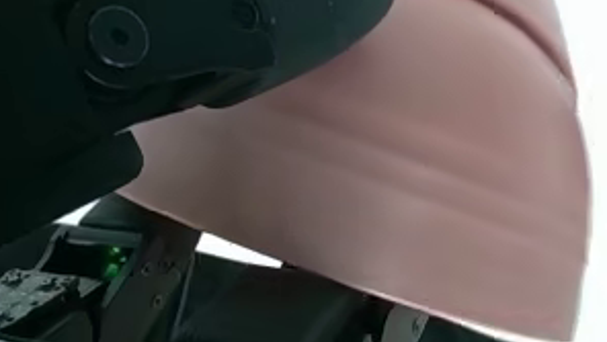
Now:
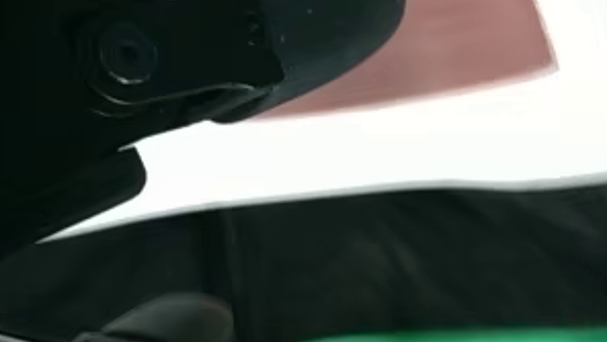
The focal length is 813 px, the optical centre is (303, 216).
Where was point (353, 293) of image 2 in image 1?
out of view
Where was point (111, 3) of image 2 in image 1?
on the gripper
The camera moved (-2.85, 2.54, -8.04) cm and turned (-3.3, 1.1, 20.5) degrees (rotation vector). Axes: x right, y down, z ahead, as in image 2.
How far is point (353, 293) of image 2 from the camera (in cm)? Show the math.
In image 1: out of view, so can't triangulate
Depth ≈ 86.9 cm
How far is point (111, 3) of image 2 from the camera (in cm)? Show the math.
In image 1: it moves with the camera, so can't triangulate
Depth ≈ 8.8 cm
